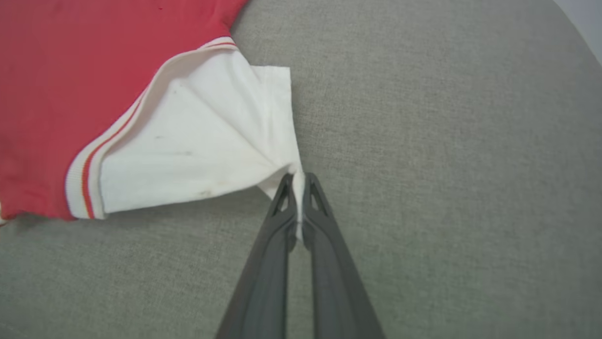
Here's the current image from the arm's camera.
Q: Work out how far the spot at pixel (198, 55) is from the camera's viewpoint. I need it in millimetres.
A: That's 161 millimetres.
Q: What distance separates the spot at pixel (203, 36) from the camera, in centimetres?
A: Around 19.6 centimetres.
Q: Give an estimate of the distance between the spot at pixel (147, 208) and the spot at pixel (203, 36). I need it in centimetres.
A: Roughly 14.6 centimetres in a straight line.
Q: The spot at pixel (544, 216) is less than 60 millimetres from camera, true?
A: no
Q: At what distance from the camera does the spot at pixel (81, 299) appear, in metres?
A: About 0.129 metres from the camera.
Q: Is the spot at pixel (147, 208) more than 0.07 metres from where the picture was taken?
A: yes
